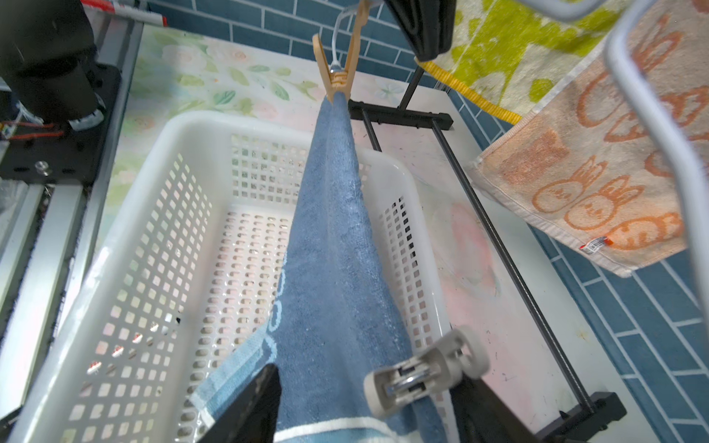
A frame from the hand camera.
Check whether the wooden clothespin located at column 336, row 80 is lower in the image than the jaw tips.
No.

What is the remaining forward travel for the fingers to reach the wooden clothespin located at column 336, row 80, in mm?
Still 157 millimetres.

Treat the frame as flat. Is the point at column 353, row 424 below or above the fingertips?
The point at column 353, row 424 appears below the fingertips in the frame.

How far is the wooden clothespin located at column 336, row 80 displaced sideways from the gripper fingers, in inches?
That's 0.7 inches to the left.

